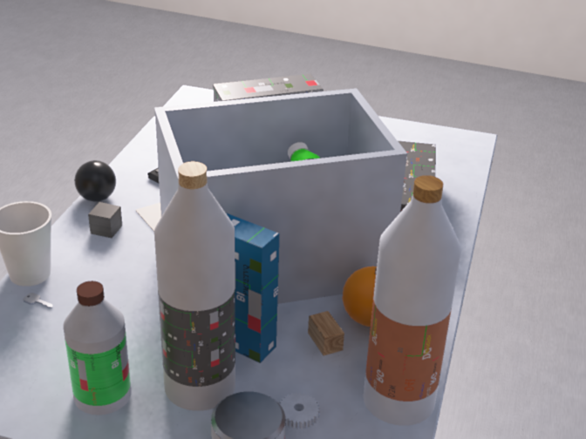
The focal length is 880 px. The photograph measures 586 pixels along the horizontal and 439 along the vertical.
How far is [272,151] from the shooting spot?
1314 mm

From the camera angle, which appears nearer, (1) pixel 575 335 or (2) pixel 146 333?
(2) pixel 146 333

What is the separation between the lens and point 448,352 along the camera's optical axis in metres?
1.16

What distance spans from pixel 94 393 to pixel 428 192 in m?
0.45

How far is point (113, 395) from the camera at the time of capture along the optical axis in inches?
40.84

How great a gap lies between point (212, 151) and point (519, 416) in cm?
134.4

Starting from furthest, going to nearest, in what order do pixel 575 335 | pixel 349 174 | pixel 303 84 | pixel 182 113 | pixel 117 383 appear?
pixel 575 335 > pixel 303 84 > pixel 182 113 > pixel 349 174 > pixel 117 383

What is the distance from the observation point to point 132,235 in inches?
53.42

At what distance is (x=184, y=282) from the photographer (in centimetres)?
95.1

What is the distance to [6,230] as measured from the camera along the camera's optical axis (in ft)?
4.09

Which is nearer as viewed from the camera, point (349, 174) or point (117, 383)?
point (117, 383)

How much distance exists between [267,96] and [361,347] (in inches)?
15.72

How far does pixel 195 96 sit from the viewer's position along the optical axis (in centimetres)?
176.7

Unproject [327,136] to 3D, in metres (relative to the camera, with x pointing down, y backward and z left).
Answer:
(-0.125, -1.326, -0.052)

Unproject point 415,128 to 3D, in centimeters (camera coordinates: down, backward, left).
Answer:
(-17.3, -168.2, -23.3)

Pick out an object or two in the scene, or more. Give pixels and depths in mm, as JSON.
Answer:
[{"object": "bottle", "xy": [97, 352], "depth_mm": 993}, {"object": "key", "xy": [35, 300], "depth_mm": 1214}, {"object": "block", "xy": [325, 333], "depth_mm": 1135}, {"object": "cup", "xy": [26, 246], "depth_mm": 1198}]

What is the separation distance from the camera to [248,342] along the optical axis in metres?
1.12

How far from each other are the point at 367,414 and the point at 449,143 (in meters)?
0.71
